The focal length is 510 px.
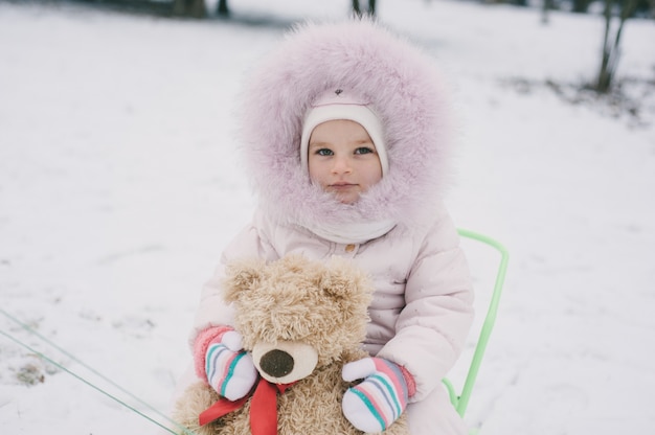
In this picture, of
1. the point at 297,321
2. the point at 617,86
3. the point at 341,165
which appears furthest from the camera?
the point at 617,86

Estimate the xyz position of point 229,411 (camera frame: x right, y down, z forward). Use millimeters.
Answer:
(-217, 431, 1137)

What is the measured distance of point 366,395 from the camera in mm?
1082

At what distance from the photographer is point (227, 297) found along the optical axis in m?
1.15

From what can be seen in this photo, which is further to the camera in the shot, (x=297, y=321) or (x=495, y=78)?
(x=495, y=78)

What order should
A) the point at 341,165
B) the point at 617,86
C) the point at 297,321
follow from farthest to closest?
the point at 617,86 → the point at 341,165 → the point at 297,321

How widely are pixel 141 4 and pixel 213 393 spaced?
1292cm

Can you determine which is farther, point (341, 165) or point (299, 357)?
point (341, 165)

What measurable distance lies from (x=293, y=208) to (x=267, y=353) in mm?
470

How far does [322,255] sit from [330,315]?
0.39 metres

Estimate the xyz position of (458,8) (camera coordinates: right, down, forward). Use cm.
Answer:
(462, -735, 1803)

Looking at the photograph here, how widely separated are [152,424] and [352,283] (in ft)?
2.97

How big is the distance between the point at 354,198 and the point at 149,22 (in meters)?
9.69

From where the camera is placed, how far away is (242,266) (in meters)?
1.14

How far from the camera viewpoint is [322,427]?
1097 millimetres

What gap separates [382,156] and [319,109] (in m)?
0.21

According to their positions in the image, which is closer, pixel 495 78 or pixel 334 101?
pixel 334 101

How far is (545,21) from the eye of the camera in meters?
14.4

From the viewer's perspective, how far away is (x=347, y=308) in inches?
43.7

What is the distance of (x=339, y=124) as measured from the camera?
135cm

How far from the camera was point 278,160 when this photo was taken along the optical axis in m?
1.44

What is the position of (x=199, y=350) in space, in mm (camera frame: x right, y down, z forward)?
(-315, 328, 1259)

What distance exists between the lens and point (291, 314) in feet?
3.43
